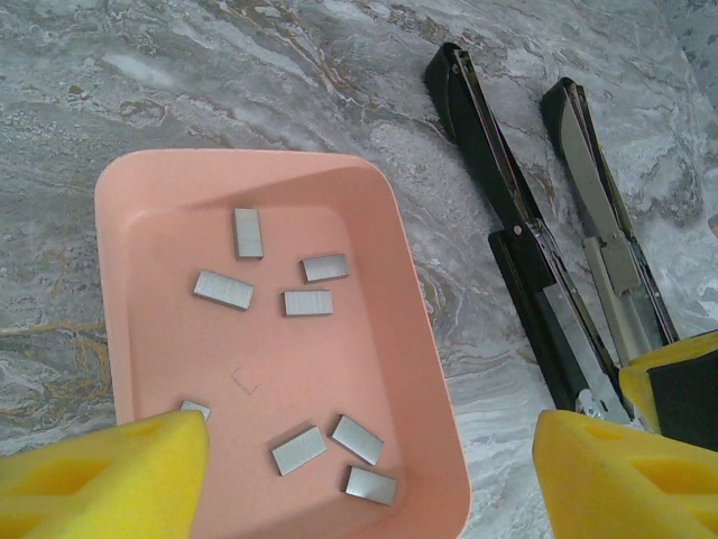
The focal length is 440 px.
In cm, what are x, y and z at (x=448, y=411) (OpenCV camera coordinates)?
(3.8, 6.4, 19.9)

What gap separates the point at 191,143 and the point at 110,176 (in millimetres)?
72

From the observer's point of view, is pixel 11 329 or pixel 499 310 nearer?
pixel 11 329

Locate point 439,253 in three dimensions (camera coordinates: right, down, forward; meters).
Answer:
(0.048, -0.011, 0.282)

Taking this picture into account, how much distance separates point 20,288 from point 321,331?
0.428 ft

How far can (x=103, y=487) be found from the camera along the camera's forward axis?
6.1 cm

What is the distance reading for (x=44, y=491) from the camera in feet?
0.21

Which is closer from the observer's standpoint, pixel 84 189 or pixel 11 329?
pixel 11 329

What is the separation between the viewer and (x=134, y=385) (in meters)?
0.18

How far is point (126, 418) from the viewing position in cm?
15.4

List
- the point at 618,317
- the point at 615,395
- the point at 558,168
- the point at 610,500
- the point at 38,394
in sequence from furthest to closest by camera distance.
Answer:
the point at 558,168 → the point at 618,317 → the point at 615,395 → the point at 38,394 → the point at 610,500

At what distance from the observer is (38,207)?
0.620 ft

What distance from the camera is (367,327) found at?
240mm

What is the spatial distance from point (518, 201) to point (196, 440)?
0.26m

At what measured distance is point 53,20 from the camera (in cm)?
21.7

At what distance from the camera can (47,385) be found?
0.17 meters

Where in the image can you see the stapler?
(526, 271)

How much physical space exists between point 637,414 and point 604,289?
0.358 feet
